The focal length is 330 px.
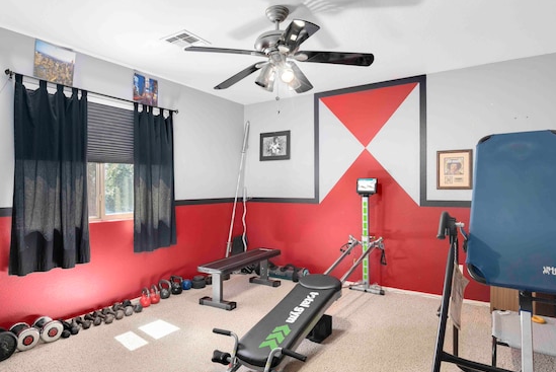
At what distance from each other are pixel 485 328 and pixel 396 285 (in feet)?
3.86

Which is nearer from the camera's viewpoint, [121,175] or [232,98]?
[121,175]

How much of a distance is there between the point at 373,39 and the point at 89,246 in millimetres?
3351

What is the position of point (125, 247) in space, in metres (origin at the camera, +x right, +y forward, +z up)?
(-1.69, 3.61, -0.68)

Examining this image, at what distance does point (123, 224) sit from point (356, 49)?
3.07 m

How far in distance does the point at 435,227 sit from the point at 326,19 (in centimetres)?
266

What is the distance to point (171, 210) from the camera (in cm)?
406

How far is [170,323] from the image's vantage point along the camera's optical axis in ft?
10.3

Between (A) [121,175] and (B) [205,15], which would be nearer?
(B) [205,15]

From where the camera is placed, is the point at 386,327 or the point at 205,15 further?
the point at 386,327

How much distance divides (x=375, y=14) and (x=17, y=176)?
126 inches

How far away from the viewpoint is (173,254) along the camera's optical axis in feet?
13.7

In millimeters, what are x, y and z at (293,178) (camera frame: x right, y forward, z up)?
(226, 4896, 108)

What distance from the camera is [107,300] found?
3447 millimetres

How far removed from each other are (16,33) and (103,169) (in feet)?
4.65

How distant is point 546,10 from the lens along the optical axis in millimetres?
2488

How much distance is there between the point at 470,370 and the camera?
66.6 inches

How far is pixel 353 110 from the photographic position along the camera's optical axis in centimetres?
437

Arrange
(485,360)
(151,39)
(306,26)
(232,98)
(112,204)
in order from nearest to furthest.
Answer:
(306,26)
(485,360)
(151,39)
(112,204)
(232,98)

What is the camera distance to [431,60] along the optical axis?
346 cm

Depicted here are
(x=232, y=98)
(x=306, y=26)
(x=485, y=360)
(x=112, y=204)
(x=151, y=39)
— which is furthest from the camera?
(x=232, y=98)

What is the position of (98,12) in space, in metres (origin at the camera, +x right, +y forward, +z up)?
(-1.37, 2.47, 1.33)

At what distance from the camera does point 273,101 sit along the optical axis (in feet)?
16.6
